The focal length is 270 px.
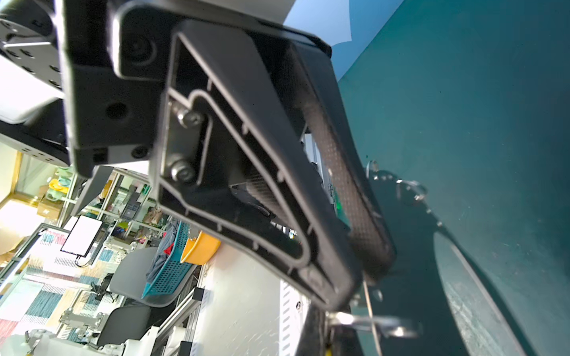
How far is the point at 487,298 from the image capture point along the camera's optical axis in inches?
7.51

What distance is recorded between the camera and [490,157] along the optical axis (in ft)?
0.730

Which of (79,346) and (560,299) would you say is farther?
(79,346)

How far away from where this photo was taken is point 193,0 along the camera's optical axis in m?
0.082

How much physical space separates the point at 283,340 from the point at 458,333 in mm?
255

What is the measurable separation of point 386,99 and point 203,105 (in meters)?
0.386

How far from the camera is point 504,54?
0.244 meters

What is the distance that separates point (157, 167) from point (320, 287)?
0.203ft

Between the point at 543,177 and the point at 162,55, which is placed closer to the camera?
the point at 162,55

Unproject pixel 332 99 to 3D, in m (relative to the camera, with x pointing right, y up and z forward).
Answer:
(0.017, 0.026, 0.090)

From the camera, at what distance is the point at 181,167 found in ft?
0.279

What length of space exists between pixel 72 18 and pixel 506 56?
13.45 inches

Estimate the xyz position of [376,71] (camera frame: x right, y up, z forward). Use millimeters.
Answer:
(169, 185, 462)

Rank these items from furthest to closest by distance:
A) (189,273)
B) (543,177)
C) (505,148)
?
(189,273) > (505,148) > (543,177)

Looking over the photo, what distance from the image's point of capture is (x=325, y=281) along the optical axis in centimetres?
6.6

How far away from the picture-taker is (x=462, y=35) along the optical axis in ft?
0.999

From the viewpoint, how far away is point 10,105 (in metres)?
0.314

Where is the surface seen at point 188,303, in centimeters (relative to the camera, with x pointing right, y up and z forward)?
(-25.1, -31.2, 79.4)

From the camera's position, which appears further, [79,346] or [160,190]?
[79,346]

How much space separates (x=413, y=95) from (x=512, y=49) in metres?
0.123

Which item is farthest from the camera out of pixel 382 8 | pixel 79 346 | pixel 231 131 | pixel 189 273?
pixel 189 273

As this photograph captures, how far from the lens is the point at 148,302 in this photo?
1.300 m

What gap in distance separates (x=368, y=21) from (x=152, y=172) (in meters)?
0.575
